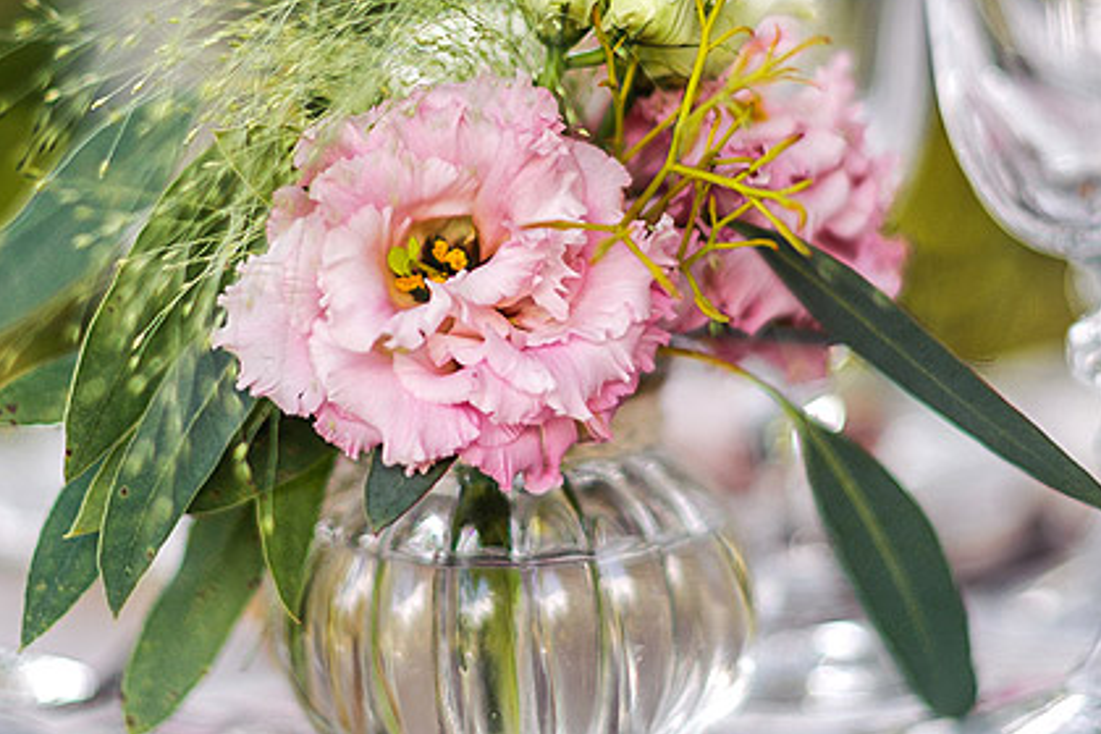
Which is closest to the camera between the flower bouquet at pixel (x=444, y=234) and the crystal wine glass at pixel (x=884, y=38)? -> the flower bouquet
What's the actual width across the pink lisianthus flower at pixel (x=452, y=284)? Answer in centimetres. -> 7.3 cm
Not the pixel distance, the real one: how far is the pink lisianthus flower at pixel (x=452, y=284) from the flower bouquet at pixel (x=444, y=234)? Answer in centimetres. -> 1.8 cm
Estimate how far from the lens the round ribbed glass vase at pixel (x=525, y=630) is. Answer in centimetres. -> 52.1 cm
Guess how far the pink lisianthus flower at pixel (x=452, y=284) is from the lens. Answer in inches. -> 19.5 in
